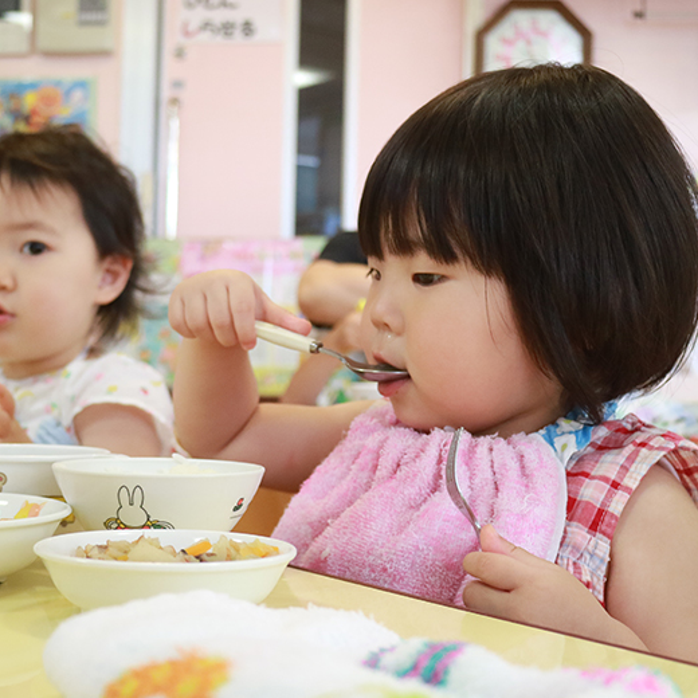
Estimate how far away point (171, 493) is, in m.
0.57
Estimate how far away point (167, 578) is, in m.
0.42
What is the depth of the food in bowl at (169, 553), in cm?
47.1
